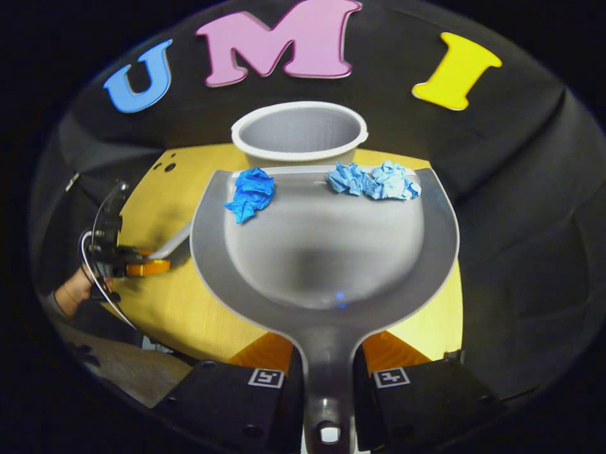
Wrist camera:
Locate the white ribbed garbage bin and estimate the distance from the camera (mm). Write "NOT_FOUND" for anything that's not in the picture. -> column 298, row 133, 439 mm
desktop visible? -> Yes
Quick one: depth of point column 285, row 129 in mm? -> Approx. 422 mm
Is point column 453, row 198 farther from the camera than point column 294, row 125, or is it the other way around? -> Point column 453, row 198
